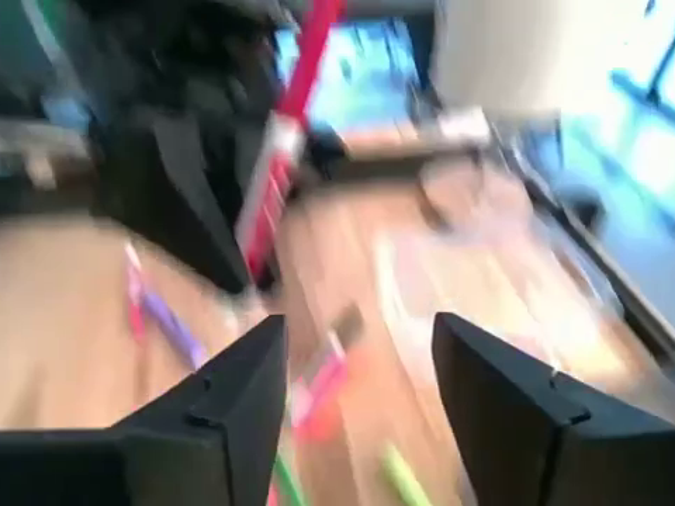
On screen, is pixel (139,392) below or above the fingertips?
below
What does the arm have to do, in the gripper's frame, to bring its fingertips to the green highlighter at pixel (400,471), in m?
0.050 meters to the right / 0.232 meters down / 0.180 meters forward
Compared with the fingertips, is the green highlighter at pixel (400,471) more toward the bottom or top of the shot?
bottom
